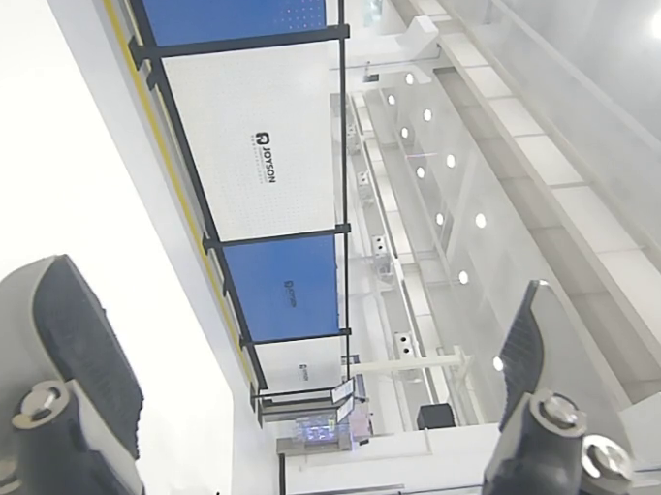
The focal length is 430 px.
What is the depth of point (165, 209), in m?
2.476
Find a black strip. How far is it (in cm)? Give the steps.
Pixel: (328, 34)
Endpoints: (141, 55), (349, 31)
Apparent size = √((349 − 141)² + (55 − 31)²) = 209 px
Physical size ≈ 107.2 cm
Distance = focal length × physical size ÷ apparent size = 430 × 107.2 ÷ 209 = 220.6 cm
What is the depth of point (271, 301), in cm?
350.3
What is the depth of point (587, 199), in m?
4.376
